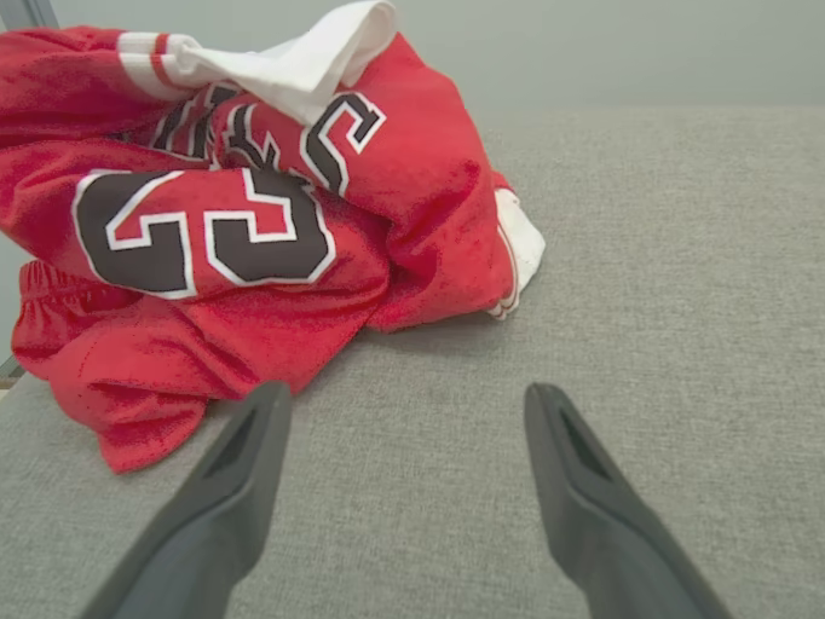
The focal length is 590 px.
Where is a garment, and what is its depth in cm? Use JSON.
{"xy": [238, 230], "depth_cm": 20.3}
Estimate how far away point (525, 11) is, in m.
0.65
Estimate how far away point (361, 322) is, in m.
0.23
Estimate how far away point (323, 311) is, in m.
0.23
